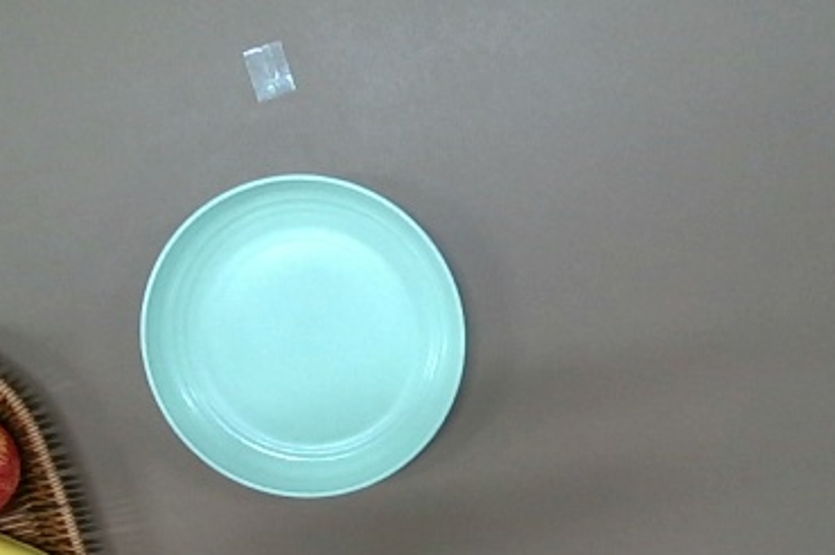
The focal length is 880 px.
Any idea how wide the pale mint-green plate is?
19.6 cm
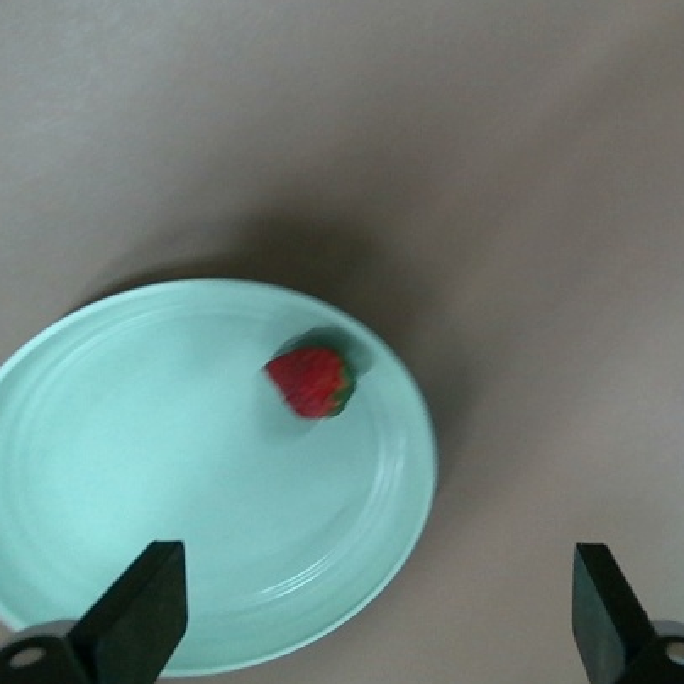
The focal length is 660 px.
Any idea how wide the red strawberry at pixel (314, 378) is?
2.9 cm
